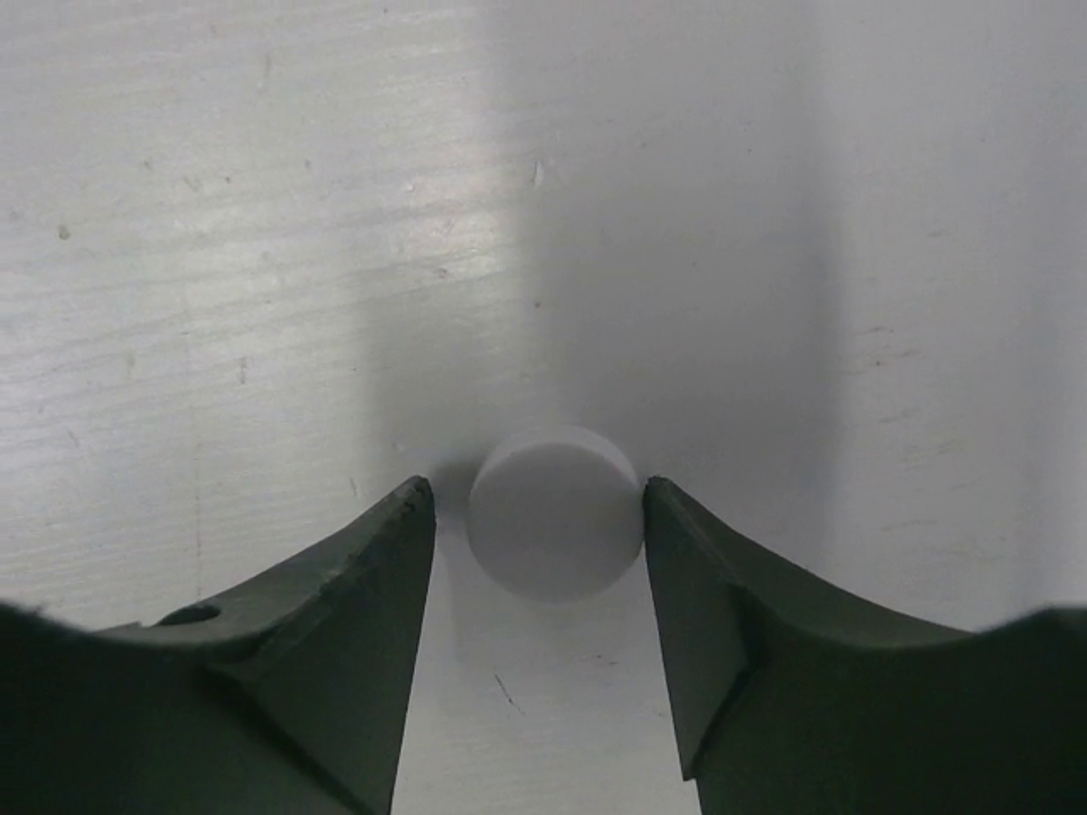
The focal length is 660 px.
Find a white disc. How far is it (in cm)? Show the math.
Position in the image: (556, 523)
Edge pixels: (555, 427), (555, 607)
Size in the image = 607 − 427 = 180 px
Real size ≈ 4.1 cm
Depth = focal length × real size ÷ size in the image = 660 × 4.1 ÷ 180 = 15.0 cm
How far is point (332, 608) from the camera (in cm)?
8.0
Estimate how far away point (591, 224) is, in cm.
13.7
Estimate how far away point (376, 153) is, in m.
0.134
